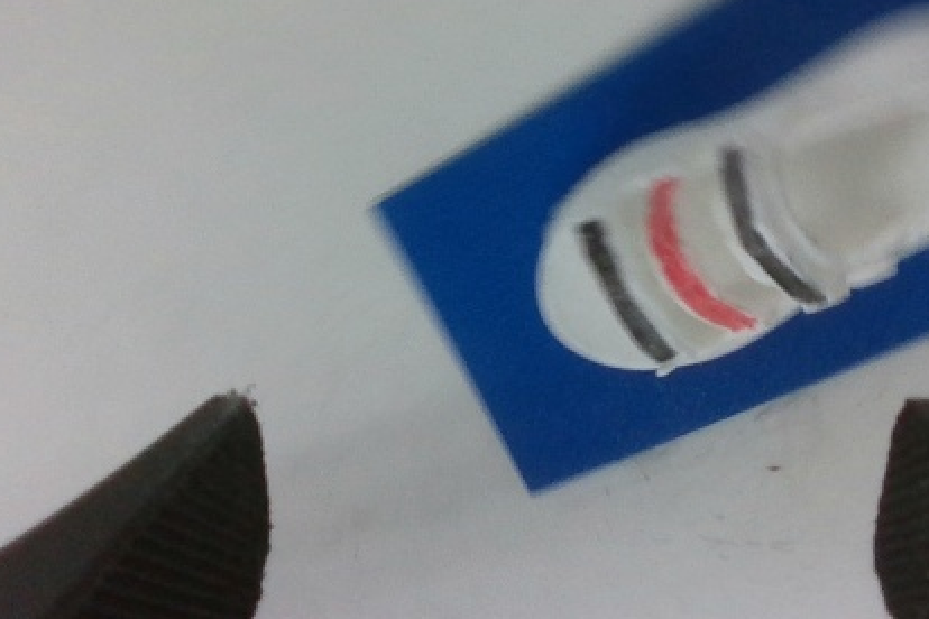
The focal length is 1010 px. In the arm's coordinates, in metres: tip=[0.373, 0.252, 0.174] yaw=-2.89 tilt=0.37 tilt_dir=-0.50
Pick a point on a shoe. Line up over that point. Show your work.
Shoe: pixel (764, 207)
Where the gripper would land: (680, 306)
Error right in the image ≈ 0.019 m
Error up in the image ≈ 0.025 m
Image right, in the arm's axes = (cos(yaw), sin(yaw)) = (cos(-2.89), sin(-2.89)) = (-0.969, -0.249)
Image up, in the arm's axes = (-sin(yaw), cos(yaw)) = (0.249, -0.969)
Move = error right × image right + error up × image up = 0.019 × (-0.969, -0.249) + 0.025 × (0.249, -0.969) = (-0.012, -0.029) m
New position = tip + move = (0.373, 0.252) + (-0.012, -0.029) = (0.361, 0.223) m
Distance to move = √((-0.012)² + (-0.029)²) = 0.031 m
Already lined up (within 0.02 m)? 0.031 ≥ 0.02, so no
